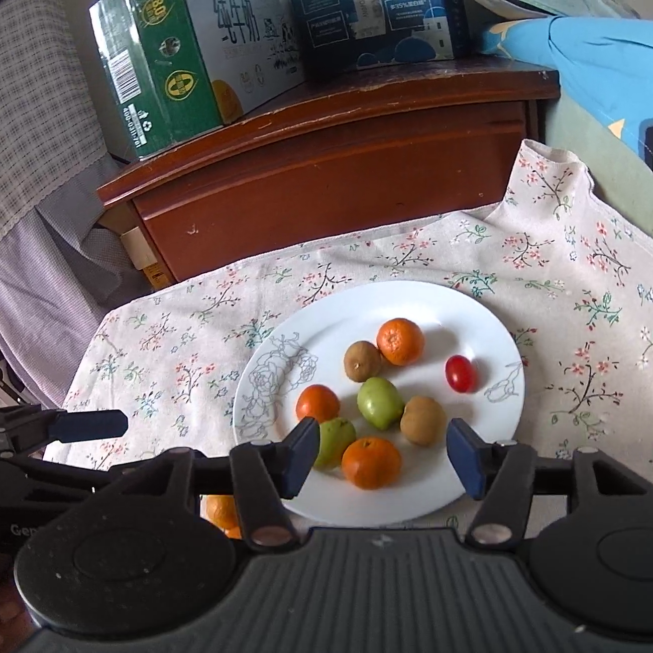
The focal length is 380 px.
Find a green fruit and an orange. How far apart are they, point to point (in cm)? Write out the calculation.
Green fruit: pixel (335, 442), depth ≈ 21.2 cm
Orange: pixel (371, 461), depth ≈ 19.6 cm
Difference across the image ≈ 2.2 cm
Depth difference = 21.2 − 19.6 = 1.6 cm
Total distance = √(difference across the image² + depth difference²) = √(2.2² + 1.6²) = 2.7 cm
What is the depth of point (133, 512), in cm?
5.4
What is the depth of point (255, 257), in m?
0.403
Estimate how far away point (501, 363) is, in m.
0.245
